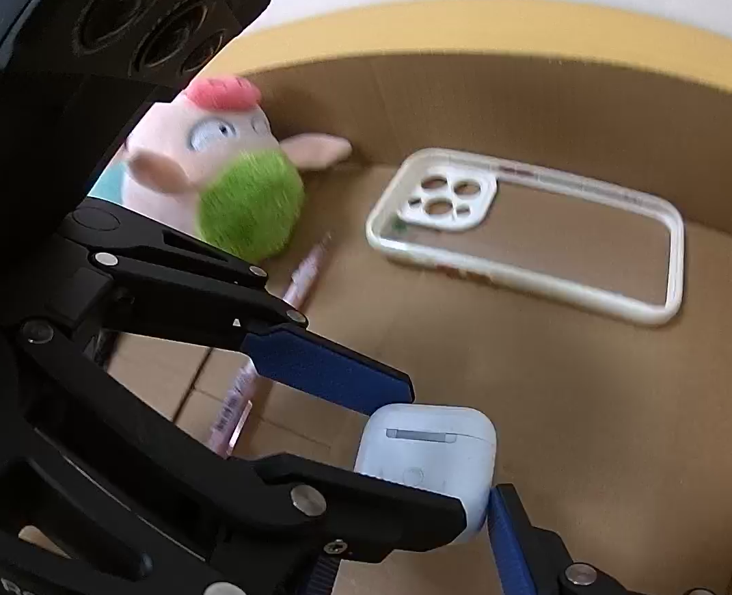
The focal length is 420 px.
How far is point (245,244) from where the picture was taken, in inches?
The depth is 7.9in.
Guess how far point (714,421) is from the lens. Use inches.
4.5in, roughly.
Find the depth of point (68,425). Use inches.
2.1in.
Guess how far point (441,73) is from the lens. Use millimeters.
Estimated at 181mm.
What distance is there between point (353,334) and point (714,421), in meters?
About 0.156m.
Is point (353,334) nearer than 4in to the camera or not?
no
